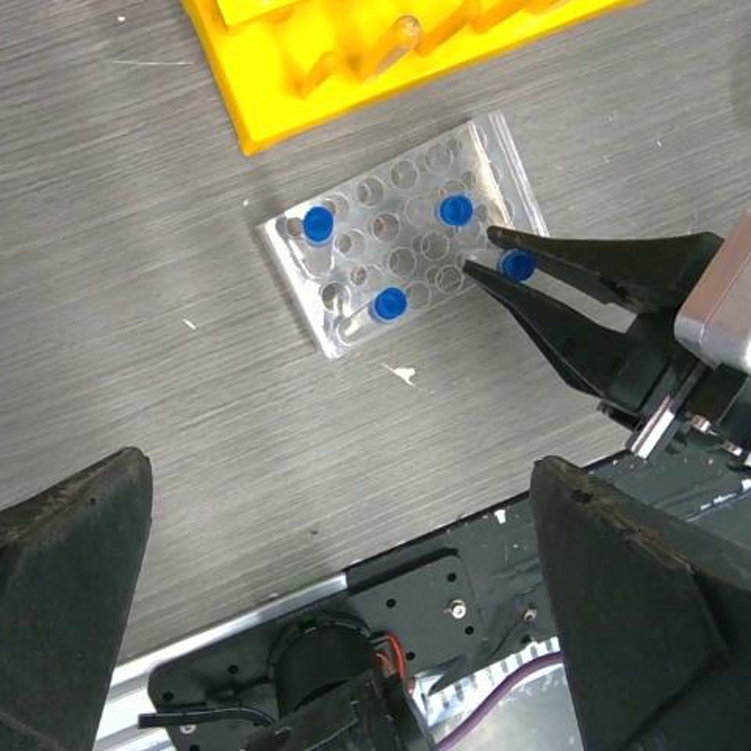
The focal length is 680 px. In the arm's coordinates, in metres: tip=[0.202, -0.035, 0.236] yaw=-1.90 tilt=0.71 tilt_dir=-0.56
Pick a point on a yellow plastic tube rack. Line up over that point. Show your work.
Yellow plastic tube rack: at (310, 58)
Where the gripper would land: (267, 339)
Offset right in the image ≈ 0.023 m
Offset up in the image ≈ 0.138 m
Image right, in the arm's axes = (cos(yaw), sin(yaw)) = (cos(-1.90), sin(-1.90)) = (-0.323, -0.946)
Image up, in the arm's axes = (-sin(yaw), cos(yaw)) = (0.946, -0.323)
Move = offset right × image right + offset up × image up = 0.023 × (-0.323, -0.946) + 0.138 × (0.946, -0.323) = (0.123, -0.066) m
Target = tip + move = (0.202, -0.035) + (0.123, -0.066) = (0.325, -0.101) m
Distance to move = √(0.123² + (-0.066)²) = 0.140 m
Lined up already (within 0.02 m)? 0.140 ≥ 0.02, so no
